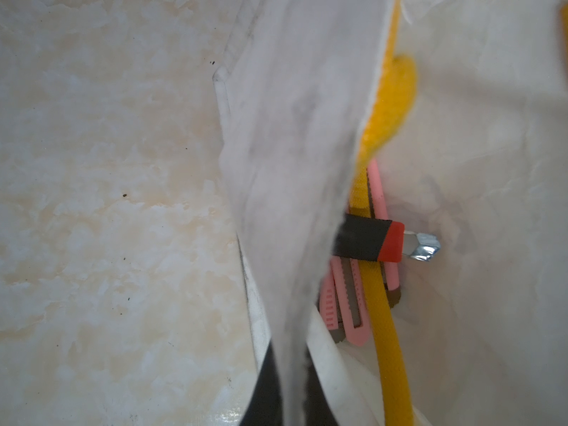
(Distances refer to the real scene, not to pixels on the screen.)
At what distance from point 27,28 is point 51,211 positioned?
0.650ft

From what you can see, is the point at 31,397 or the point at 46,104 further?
the point at 46,104

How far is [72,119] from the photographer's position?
264 mm

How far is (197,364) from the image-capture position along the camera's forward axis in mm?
249

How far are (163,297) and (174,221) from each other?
74mm

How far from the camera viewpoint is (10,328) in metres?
0.24

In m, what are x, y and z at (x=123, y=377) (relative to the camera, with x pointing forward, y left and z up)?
(0.244, 0.159, -0.153)

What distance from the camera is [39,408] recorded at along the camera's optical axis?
0.782 feet

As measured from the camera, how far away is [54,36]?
27.0 cm

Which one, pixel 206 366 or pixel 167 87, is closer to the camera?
pixel 206 366

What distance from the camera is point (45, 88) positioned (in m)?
0.27

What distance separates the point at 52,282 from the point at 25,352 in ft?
0.21

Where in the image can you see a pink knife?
(348, 314)

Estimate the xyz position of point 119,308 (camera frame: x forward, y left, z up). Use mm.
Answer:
(250, 168, -91)

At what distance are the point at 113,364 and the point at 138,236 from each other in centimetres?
12.0

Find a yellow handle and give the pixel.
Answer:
(387, 331)

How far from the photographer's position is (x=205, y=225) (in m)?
0.26

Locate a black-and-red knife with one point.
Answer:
(367, 243)

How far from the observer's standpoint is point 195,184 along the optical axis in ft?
0.87
